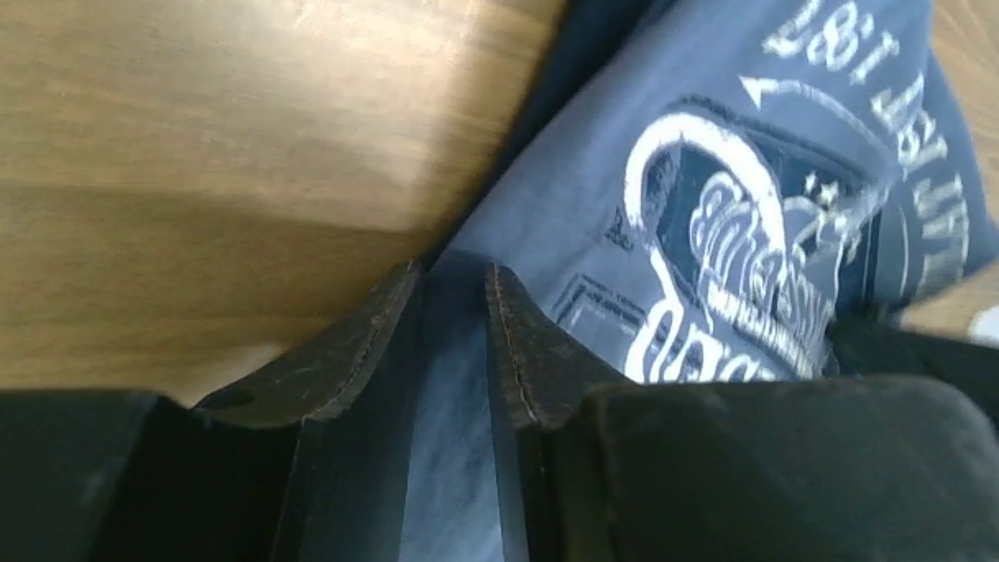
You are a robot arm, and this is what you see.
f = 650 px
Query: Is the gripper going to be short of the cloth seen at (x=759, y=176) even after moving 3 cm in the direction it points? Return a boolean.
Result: True
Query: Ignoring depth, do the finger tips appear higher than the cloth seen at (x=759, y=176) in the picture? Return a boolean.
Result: False.
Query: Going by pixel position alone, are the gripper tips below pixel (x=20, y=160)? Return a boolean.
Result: True.
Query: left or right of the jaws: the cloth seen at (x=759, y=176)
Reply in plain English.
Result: For the cloth seen at (x=759, y=176), it's right.
